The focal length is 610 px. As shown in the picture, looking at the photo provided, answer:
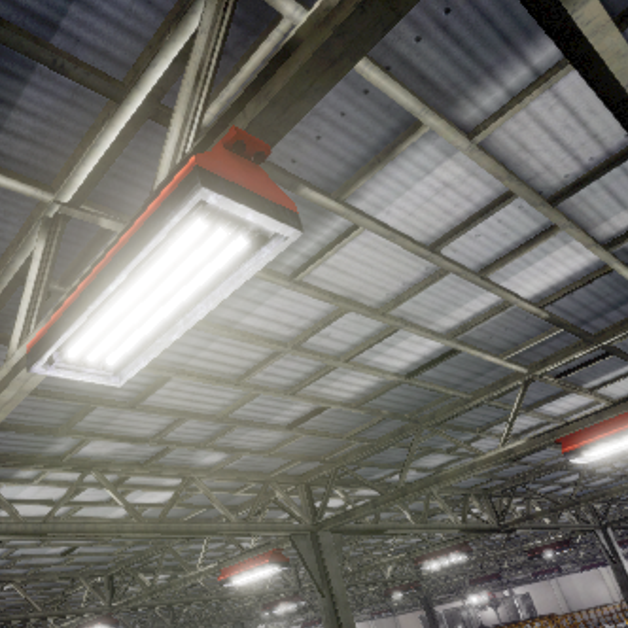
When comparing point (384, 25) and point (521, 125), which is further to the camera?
point (521, 125)

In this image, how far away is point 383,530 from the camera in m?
13.0

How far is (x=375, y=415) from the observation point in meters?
9.66

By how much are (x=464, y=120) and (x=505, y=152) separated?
2.06 ft

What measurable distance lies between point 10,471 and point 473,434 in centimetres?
832

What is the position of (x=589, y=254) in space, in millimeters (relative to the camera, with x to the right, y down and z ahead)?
(2835, -575, 7109)

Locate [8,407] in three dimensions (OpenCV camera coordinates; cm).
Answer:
(-227, 69, 414)

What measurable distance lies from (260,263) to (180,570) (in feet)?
55.4

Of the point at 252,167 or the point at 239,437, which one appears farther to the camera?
the point at 239,437

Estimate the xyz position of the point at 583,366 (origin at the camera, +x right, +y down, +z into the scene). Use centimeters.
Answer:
(404, 88, 1011)

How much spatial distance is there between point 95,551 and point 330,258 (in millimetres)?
11277

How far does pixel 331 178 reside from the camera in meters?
4.90

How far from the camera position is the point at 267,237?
2.90 meters

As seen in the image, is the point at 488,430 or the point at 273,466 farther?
the point at 488,430

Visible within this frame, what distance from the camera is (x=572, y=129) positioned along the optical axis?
5.26 metres

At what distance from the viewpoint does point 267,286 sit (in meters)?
5.90

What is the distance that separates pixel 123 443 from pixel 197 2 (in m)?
6.49

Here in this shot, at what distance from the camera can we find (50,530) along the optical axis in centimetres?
742

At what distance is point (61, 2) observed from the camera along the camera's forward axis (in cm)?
315

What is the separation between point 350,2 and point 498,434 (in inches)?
444

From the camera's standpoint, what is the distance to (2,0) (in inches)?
120

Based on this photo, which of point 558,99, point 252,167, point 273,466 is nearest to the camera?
point 252,167

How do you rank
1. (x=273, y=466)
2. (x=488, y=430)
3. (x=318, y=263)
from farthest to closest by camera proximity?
(x=488, y=430), (x=273, y=466), (x=318, y=263)
